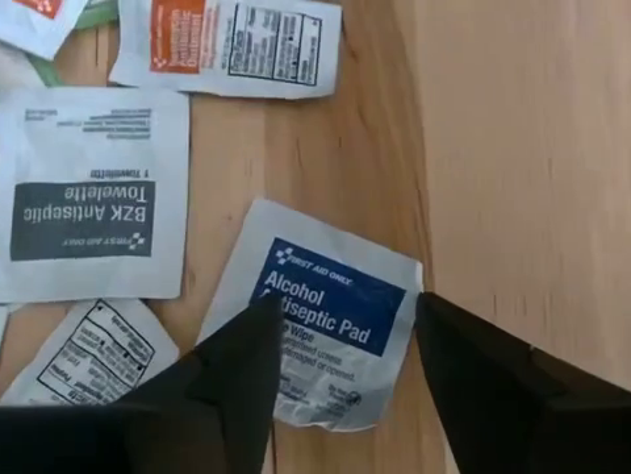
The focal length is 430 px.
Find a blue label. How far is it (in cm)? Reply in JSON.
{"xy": [339, 302], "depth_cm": 11.1}
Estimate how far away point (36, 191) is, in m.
0.110
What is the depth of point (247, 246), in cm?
11.3
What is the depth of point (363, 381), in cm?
11.0
